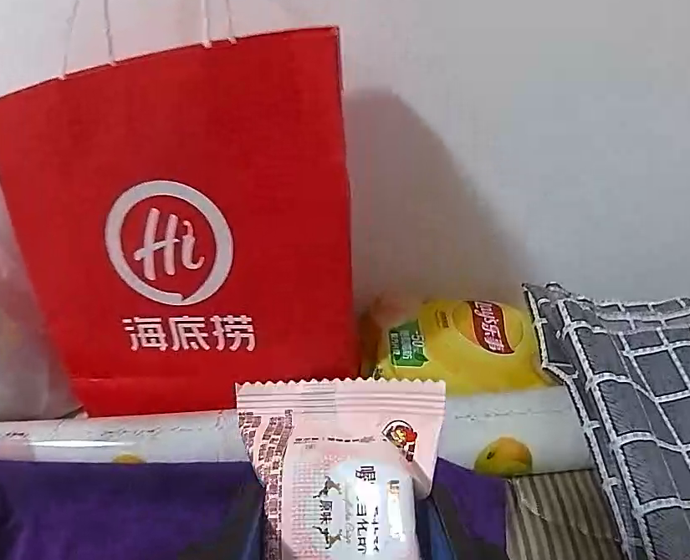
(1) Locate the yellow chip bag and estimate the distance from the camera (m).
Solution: (462, 338), 0.387 meters
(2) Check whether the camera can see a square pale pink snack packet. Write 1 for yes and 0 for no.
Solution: 1
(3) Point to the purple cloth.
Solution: (84, 540)
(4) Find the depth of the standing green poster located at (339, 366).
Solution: not found
